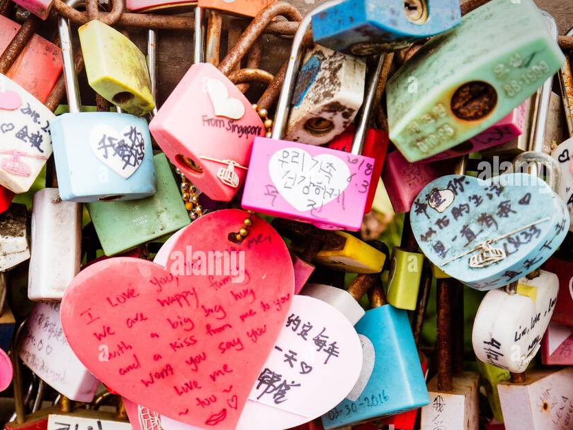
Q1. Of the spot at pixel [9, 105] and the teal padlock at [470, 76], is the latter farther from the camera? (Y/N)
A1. N.

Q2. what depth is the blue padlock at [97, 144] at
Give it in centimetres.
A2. 26.8 centimetres.

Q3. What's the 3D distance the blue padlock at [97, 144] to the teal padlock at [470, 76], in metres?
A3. 0.146 metres.

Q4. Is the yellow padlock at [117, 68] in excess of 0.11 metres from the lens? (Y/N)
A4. Y.

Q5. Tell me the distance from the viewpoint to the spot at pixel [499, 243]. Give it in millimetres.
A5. 258 millimetres.

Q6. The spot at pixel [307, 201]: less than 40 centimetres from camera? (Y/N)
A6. Y.

